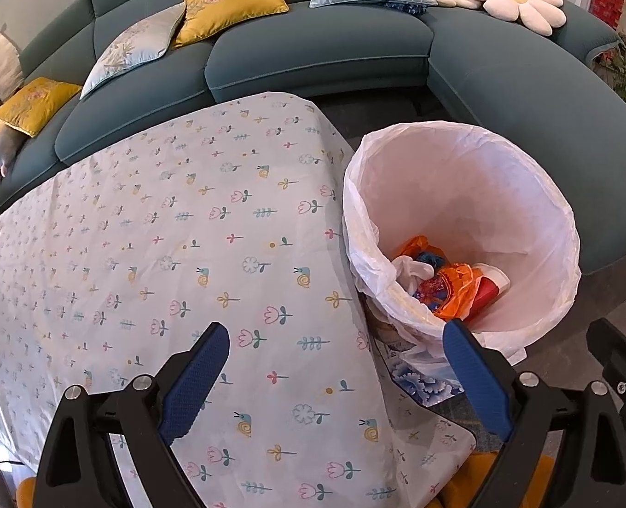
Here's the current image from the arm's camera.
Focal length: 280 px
Q: Locate a desk with one point.
A: 149,242
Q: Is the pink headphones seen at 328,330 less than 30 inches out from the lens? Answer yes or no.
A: I'd need a view that shows the pink headphones, and this one doesn't.
